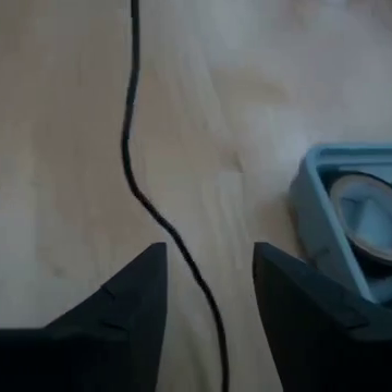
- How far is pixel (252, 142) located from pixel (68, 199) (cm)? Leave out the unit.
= 9.0
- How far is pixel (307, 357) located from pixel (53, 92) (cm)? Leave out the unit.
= 13.7
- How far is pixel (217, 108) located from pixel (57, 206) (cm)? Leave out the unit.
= 9.2
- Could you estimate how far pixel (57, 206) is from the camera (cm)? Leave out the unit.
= 12.4
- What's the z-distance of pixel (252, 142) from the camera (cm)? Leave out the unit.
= 17.1
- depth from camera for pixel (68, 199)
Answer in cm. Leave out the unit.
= 12.7
